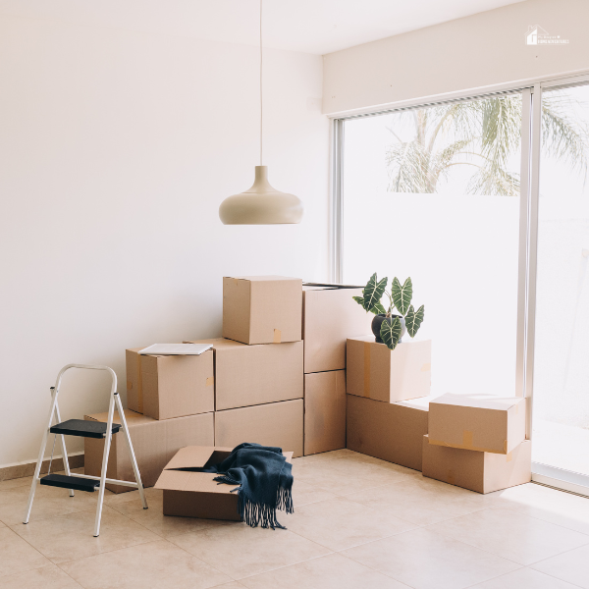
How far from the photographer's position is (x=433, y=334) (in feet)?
14.2

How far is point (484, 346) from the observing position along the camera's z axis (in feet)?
13.1

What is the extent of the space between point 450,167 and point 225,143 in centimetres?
143

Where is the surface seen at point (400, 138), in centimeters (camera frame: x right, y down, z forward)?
(69, -102, 452)

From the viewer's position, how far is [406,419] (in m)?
4.01

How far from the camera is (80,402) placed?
401 cm

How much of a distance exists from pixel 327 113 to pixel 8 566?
3457 millimetres

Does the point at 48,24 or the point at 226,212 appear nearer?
the point at 226,212

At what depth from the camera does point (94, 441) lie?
3666 millimetres

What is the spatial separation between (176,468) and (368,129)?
2661mm

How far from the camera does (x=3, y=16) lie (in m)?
3.60

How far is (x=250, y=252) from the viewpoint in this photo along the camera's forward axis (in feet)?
15.0

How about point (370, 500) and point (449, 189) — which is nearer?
point (370, 500)

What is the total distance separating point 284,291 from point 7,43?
1.99 metres

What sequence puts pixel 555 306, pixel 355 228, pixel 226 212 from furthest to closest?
pixel 355 228 > pixel 555 306 > pixel 226 212

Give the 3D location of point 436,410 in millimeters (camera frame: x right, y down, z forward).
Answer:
(746, 612, 3619)

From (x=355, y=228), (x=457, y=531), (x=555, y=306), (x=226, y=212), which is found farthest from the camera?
(x=355, y=228)

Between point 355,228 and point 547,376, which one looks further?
point 355,228

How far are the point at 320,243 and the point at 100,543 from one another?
2657 millimetres

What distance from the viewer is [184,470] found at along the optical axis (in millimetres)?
3326

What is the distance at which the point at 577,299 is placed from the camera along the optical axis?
3.55 m

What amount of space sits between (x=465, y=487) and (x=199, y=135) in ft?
8.55

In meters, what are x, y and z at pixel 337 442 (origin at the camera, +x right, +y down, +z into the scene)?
(0.27, 0.94, 4.40)
